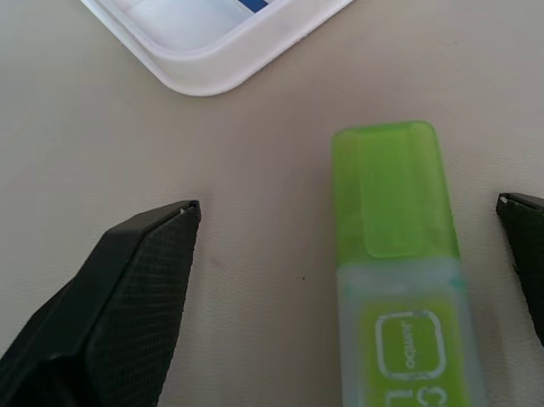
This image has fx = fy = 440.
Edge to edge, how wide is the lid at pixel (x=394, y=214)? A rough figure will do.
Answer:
2 centimetres
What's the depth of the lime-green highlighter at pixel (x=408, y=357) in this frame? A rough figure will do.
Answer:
7 centimetres
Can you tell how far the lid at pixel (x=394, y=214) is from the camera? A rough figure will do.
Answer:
8 centimetres
